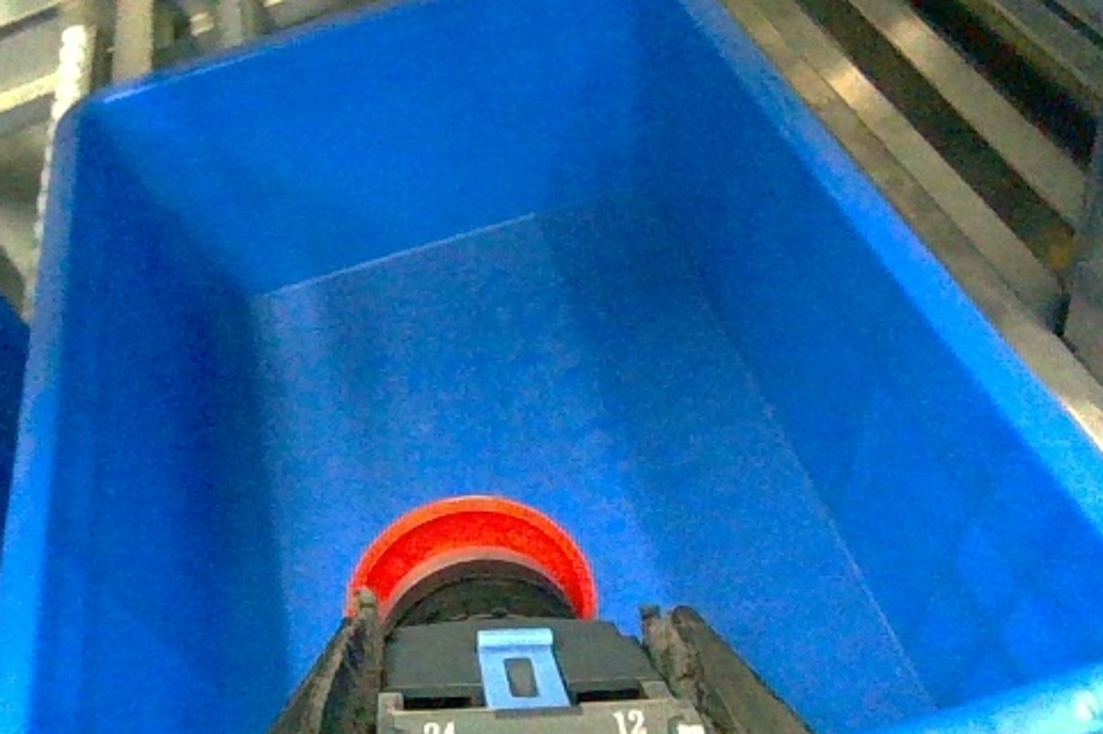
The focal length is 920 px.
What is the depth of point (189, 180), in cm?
53.9
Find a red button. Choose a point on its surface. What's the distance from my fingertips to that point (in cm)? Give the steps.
Where the fingertips would meet: pixel (524, 638), depth ≈ 10.0 cm
Red button: pixel (475, 549), depth ≈ 12.0 cm
Forward = object depth − fingertip depth = 12.0 − 10.0 = 2.0 cm
Right of the fingertips ≈ -0.5 cm
Down from the fingertips ≈ -0.7 cm
Straight-line distance = √(forward² + right² + down²) = √(2.0² + (-0.5)² + (-0.7)²) = 2.2 cm
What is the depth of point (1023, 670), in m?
0.286
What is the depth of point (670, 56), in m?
0.478
